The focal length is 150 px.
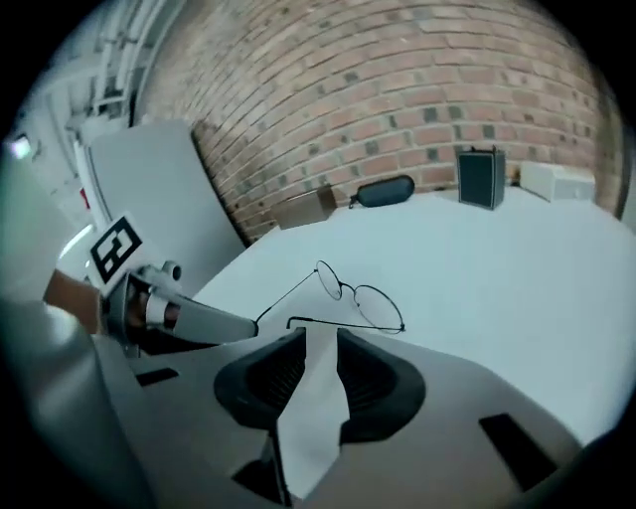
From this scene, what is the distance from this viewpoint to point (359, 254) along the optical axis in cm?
26.5

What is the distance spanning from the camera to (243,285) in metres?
0.326

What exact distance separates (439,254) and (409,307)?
10.3 centimetres

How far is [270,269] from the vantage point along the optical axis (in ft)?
1.117

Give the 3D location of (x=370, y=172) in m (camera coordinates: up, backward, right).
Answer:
(0.267, -0.439, 0.159)

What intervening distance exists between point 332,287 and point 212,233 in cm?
72.5

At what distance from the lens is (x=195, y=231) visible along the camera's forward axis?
1.892 feet

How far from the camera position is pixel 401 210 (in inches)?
13.54

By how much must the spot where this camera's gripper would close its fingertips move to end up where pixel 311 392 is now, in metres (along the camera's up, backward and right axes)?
(-0.084, -0.012, -0.003)

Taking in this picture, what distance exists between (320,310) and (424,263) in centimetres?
16.2

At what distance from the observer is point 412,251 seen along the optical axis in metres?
0.219

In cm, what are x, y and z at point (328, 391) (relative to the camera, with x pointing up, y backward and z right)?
(-13.2, -11.5, 0.7)

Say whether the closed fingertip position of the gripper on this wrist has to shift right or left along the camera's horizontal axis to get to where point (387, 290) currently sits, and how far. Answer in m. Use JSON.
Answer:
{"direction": "right", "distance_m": 0.092}

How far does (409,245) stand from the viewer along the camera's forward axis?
23.3 centimetres

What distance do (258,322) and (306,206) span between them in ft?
1.180

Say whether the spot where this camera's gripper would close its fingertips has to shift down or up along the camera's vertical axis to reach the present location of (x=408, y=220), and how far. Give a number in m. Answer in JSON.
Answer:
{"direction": "up", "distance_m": 0.128}

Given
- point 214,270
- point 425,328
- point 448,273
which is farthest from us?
point 214,270

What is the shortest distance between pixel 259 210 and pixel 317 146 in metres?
0.422

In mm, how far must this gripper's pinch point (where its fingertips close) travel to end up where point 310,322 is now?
90

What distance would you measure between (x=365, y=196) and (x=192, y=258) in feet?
2.469

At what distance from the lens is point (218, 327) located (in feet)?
0.369

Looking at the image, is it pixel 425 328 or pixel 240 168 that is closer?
pixel 425 328

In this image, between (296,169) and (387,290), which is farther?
(296,169)

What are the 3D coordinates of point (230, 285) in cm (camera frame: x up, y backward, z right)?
(-8.1, -35.0, -23.6)

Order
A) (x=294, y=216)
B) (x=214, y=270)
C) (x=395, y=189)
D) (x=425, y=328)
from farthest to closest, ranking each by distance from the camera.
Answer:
(x=214, y=270), (x=294, y=216), (x=395, y=189), (x=425, y=328)

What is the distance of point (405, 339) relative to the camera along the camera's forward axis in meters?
0.126

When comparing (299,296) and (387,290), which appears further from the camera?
(299,296)
